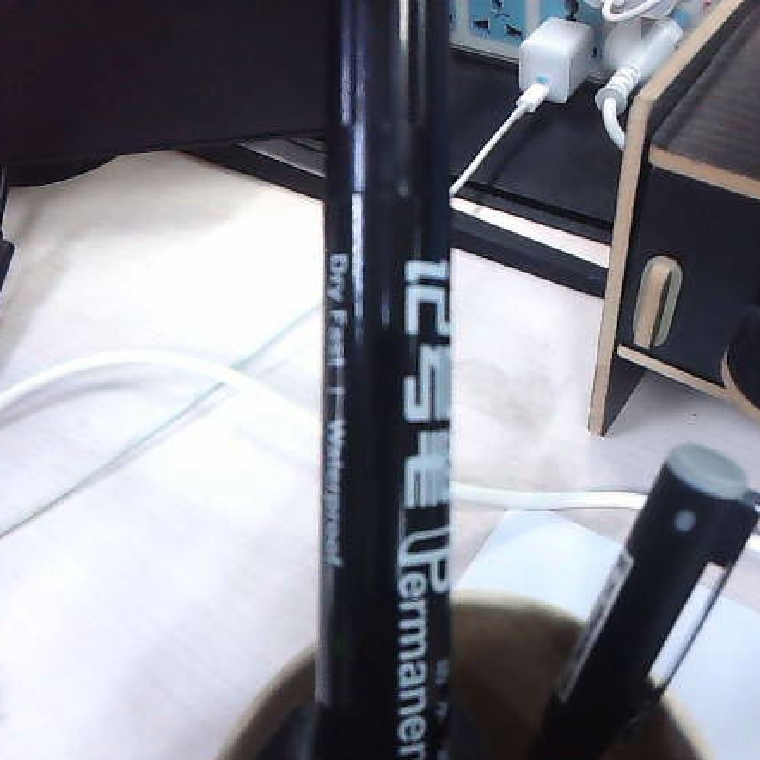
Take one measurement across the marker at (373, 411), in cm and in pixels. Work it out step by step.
Real size ≈ 1.5 cm
Opposite edges: (324, 411), (450, 413)
Size in the image = √((450 − 324)² + (413 − 411)²) = 126 px
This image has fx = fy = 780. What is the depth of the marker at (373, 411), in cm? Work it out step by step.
Depth = focal length × real size ÷ size in the image = 780 × 1.5 ÷ 126 = 9.3 cm
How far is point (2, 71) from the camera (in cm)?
27.2
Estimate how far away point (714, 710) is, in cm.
20.6
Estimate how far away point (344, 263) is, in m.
0.091
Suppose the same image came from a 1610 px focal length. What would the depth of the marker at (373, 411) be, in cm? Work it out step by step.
Depth = focal length × real size ÷ size in the image = 1610 × 1.5 ÷ 126 = 19.2 cm
